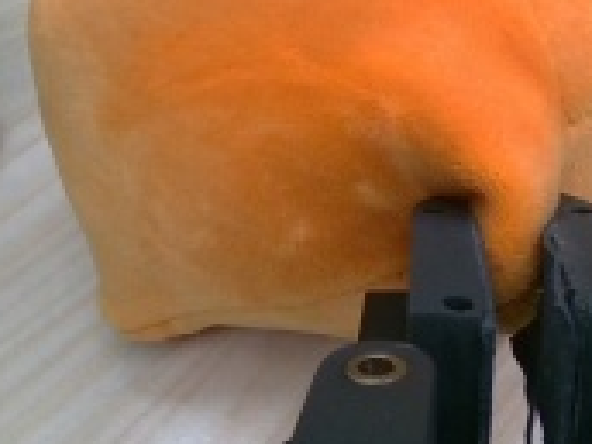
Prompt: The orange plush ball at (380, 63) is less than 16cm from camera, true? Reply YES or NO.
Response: YES

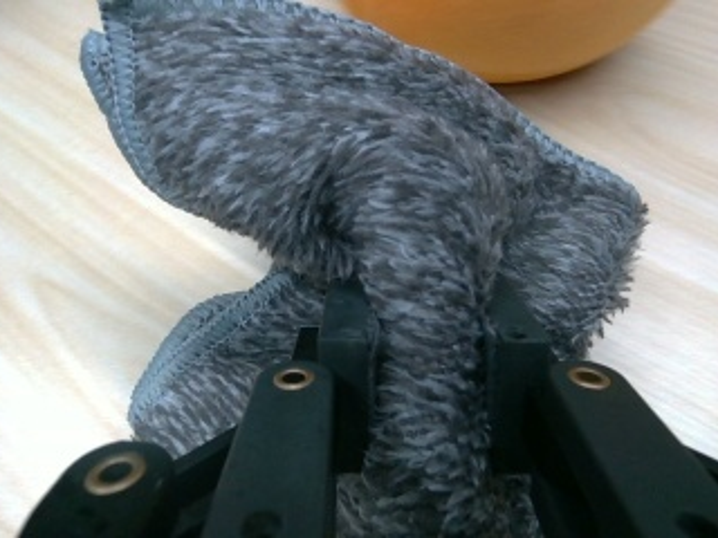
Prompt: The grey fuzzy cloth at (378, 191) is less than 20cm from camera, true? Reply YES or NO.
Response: YES

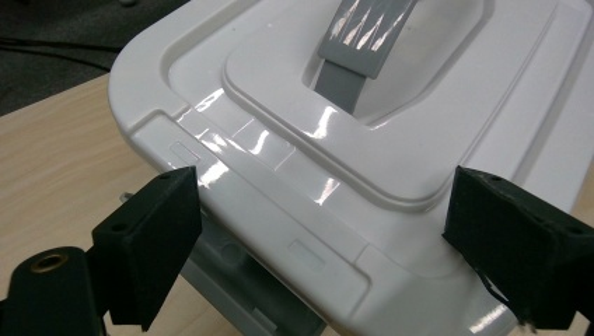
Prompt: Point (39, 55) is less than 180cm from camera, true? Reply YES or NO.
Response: YES

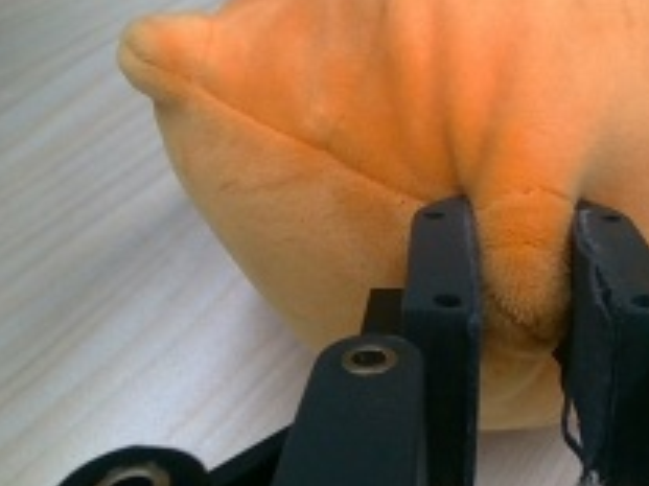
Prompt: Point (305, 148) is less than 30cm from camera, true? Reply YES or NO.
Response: YES

